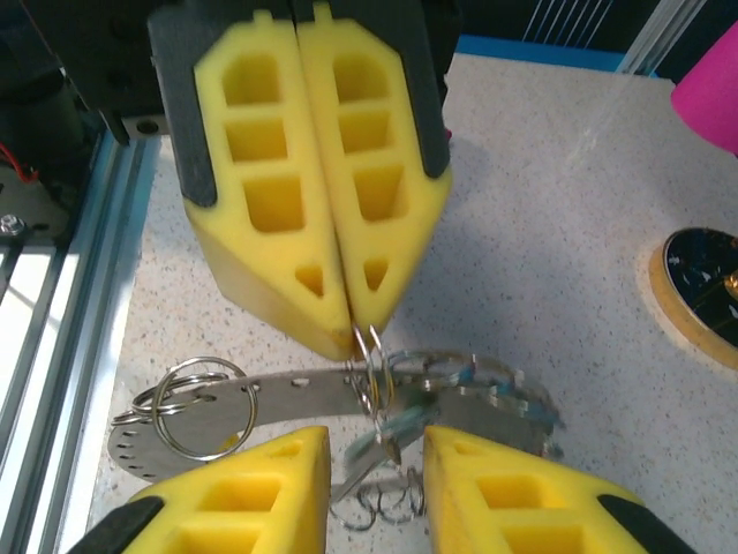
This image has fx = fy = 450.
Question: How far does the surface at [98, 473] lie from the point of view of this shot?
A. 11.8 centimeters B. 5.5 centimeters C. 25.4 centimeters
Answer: C

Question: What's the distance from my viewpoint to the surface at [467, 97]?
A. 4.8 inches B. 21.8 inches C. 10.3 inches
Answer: B

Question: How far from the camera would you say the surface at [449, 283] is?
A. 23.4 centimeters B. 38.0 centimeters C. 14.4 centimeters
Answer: B

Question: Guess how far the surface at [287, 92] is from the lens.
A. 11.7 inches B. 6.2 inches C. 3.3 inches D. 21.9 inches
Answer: C

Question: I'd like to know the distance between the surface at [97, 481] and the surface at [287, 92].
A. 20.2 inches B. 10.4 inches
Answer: B

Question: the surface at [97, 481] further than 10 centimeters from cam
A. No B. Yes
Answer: B

